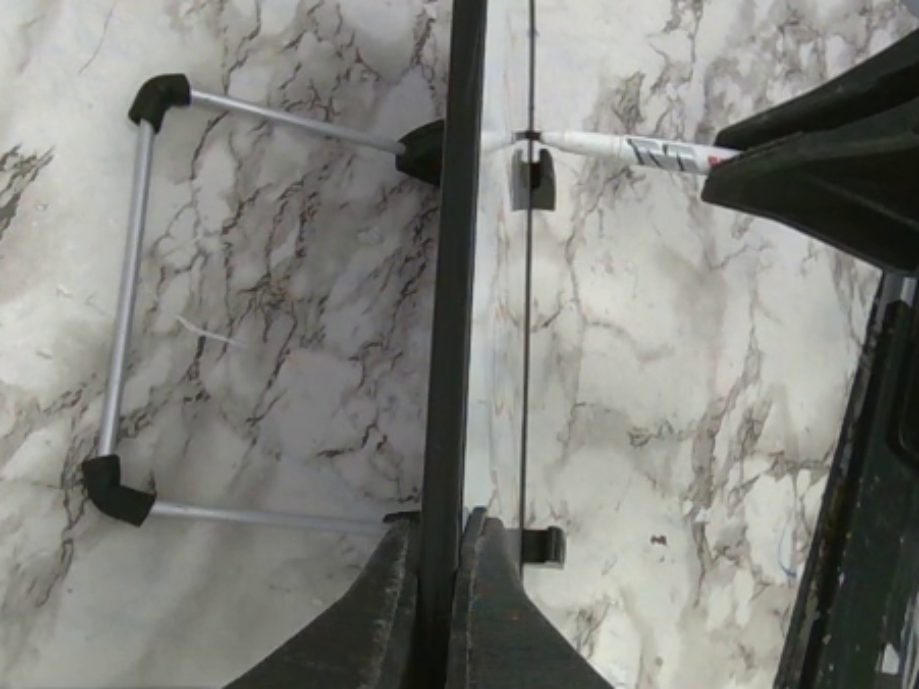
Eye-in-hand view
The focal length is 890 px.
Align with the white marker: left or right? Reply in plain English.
With the gripper as reference, the white marker sits to the right.
